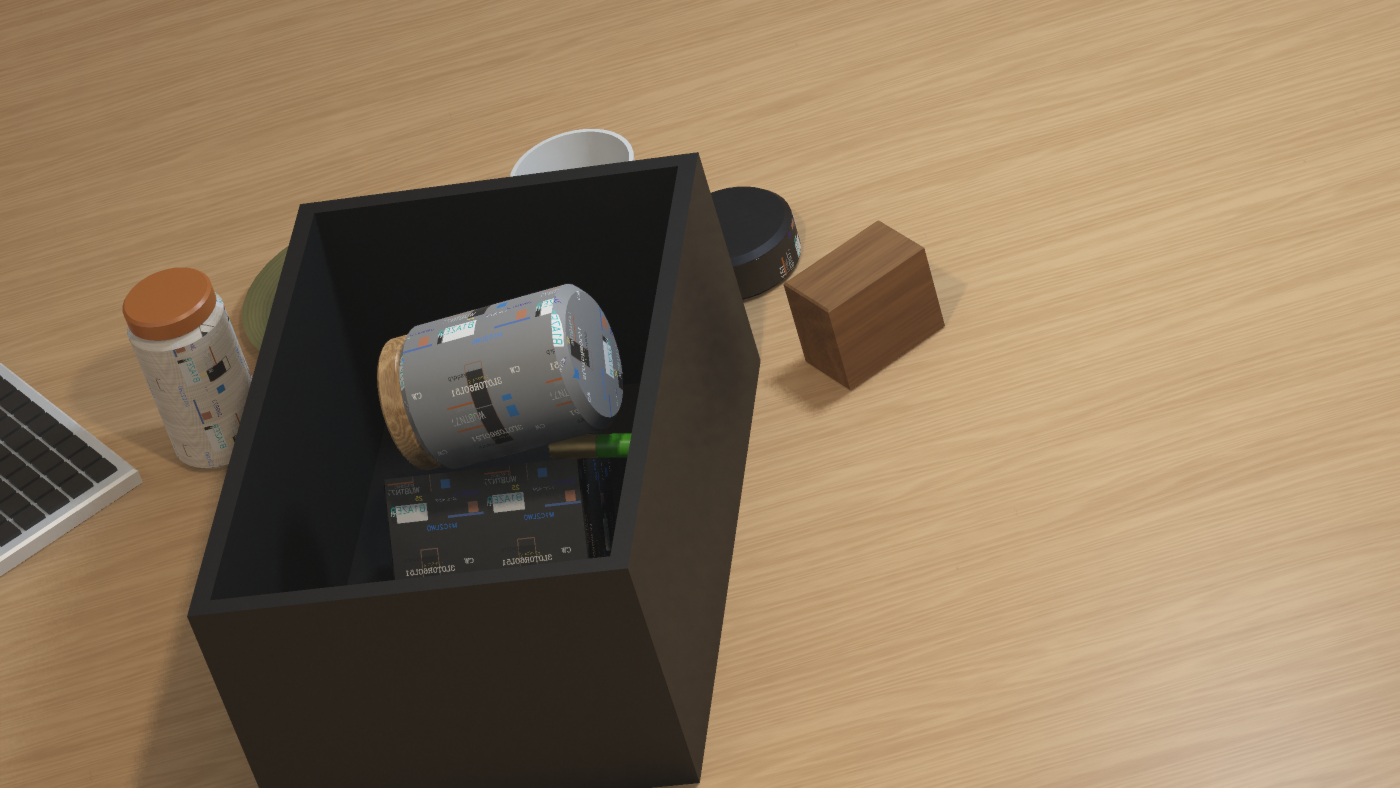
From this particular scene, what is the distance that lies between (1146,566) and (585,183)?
431 millimetres

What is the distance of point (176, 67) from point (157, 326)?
0.501 metres

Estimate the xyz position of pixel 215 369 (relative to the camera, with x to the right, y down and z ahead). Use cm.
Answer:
(-31.0, -1.6, 291.9)

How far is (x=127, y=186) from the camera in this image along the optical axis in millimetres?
3246

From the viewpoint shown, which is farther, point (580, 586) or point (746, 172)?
point (746, 172)

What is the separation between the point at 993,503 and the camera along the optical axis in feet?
9.056

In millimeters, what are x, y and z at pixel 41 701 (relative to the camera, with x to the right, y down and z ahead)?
(-409, 191, 2831)

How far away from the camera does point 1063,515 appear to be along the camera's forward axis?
2737 millimetres

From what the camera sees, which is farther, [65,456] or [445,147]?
[445,147]

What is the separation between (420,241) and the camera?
113.01 inches

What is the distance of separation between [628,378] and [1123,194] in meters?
0.345

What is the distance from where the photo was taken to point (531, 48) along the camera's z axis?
10.689 ft

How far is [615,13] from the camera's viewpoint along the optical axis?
326.7 centimetres

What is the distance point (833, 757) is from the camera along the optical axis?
262.3cm

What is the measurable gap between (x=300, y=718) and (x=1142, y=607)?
0.493 m

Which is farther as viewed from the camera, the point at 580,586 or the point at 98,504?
the point at 98,504

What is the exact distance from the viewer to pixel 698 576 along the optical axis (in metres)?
2.689
